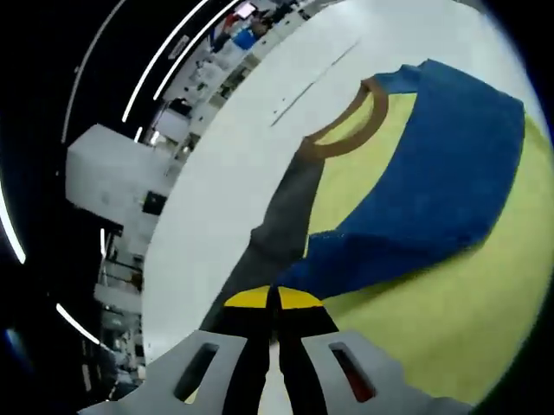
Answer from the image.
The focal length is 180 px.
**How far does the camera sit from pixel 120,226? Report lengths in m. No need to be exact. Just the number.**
2.4

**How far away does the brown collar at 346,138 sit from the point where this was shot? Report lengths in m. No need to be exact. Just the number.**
0.2

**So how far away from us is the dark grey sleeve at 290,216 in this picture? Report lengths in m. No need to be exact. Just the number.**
0.2

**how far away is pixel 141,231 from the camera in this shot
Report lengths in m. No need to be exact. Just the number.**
2.6

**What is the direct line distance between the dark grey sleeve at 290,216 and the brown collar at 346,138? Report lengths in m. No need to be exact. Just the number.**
0.1

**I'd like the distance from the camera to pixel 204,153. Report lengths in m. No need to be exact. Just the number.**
0.7

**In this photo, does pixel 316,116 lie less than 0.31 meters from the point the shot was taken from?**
yes

